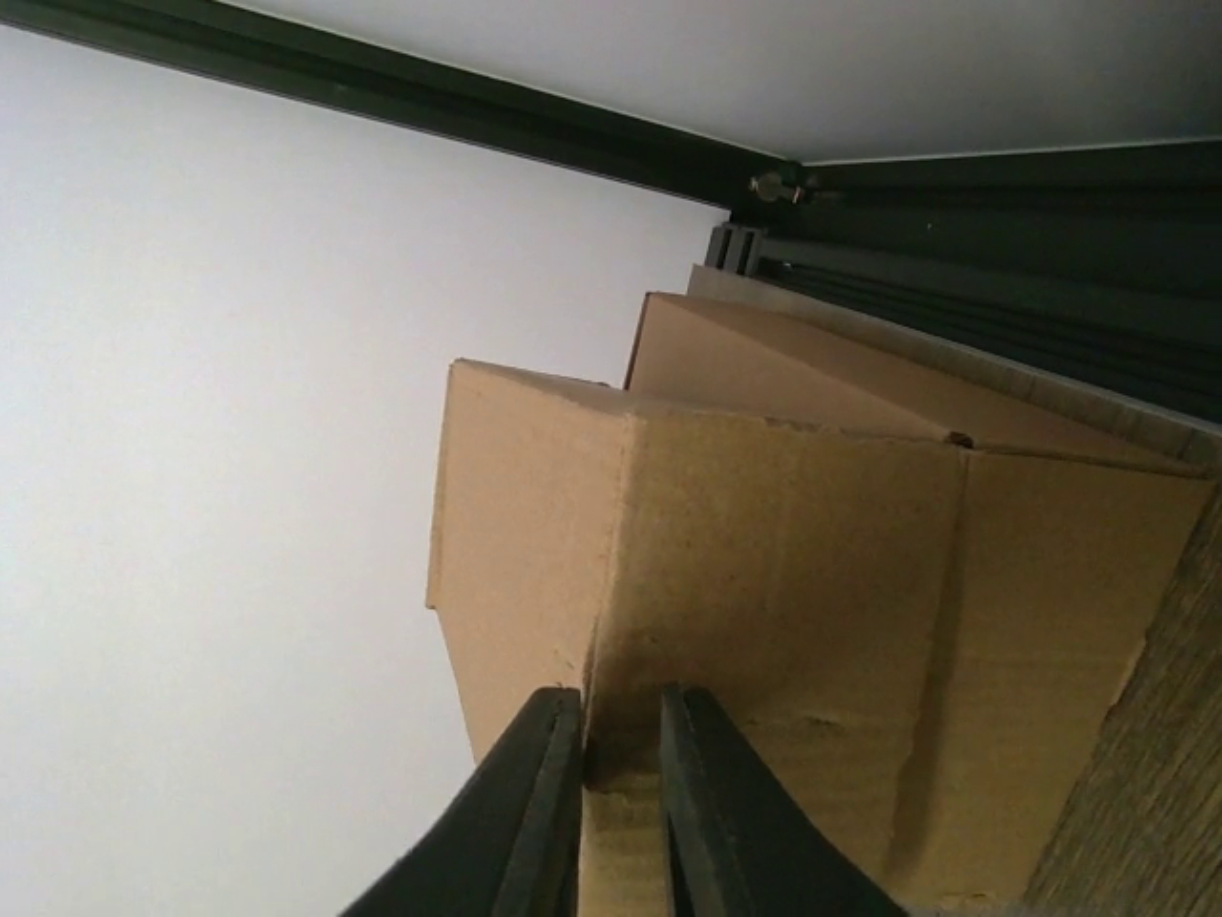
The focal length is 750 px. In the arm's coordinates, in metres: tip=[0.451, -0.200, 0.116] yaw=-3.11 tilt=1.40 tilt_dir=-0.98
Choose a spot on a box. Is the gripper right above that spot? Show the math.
Box: at (909, 568)
Going straight down, the gripper lands at: (632, 728)
Gap right in the image ≈ 0.016 m
Gap up in the image ≈ 0.022 m
Image right, in the arm's axes = (cos(yaw), sin(yaw)) = (cos(-3.11), sin(-3.11)) = (-1.000, -0.032)
Image up, in the arm's axes = (-sin(yaw), cos(yaw)) = (0.032, -1.000)
Move = gap right · image right + gap up · image up = 0.016 · (-1.000, -0.032) + 0.022 · (0.032, -1.000) = (-0.015, -0.023) m
Target = tip + move = (0.451, -0.200) + (-0.015, -0.023) = (0.436, -0.223) m
Length of the move = √((-0.015)² + (-0.023)²) = 0.027 m
Lined up (within 0.02 m)? 0.027 ≥ 0.02, so no
